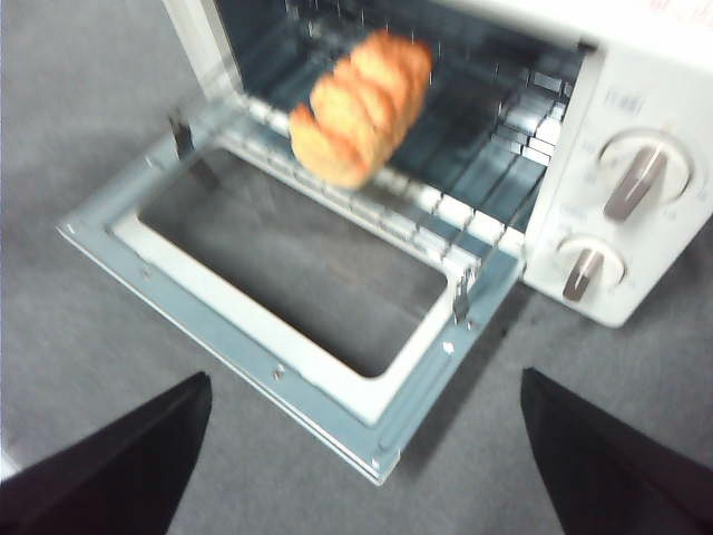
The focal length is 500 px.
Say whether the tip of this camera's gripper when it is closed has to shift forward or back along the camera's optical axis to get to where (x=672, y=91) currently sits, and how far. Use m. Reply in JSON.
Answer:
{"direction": "forward", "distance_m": 0.063}

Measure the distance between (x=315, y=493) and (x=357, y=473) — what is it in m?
0.03

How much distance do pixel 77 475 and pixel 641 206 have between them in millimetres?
237

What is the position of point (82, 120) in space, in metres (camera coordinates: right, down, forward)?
(-0.277, -0.142, 0.495)

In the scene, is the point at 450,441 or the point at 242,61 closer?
the point at 450,441

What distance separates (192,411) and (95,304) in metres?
0.33

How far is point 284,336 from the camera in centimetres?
31.6

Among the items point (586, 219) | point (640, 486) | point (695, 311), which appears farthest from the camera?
point (695, 311)

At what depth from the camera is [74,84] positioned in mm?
524

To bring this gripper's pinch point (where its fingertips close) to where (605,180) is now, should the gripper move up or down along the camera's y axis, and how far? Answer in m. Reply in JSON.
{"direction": "up", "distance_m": 0.069}

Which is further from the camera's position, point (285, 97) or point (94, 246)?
point (285, 97)

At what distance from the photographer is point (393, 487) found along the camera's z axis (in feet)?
0.99

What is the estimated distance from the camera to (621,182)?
224 millimetres

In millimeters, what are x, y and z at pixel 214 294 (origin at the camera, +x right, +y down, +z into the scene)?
(-101, 19, 335)

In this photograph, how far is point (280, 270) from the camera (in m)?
0.39

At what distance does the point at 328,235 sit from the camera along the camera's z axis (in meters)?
0.40

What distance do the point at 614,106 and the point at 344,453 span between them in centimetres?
21.0

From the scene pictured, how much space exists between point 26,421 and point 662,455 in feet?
1.27

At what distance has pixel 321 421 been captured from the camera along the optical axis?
282 millimetres

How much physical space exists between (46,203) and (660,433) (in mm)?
505

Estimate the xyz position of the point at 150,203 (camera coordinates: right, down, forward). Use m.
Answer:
(-0.185, -0.054, 0.436)

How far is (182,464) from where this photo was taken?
0.11 metres

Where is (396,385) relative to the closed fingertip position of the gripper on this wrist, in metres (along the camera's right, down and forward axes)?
(0.017, 0.040, 0.170)

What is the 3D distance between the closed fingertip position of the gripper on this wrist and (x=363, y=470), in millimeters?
162

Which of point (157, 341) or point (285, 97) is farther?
point (285, 97)

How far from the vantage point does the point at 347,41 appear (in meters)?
0.45

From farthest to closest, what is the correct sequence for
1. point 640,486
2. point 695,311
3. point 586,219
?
point 695,311 → point 586,219 → point 640,486
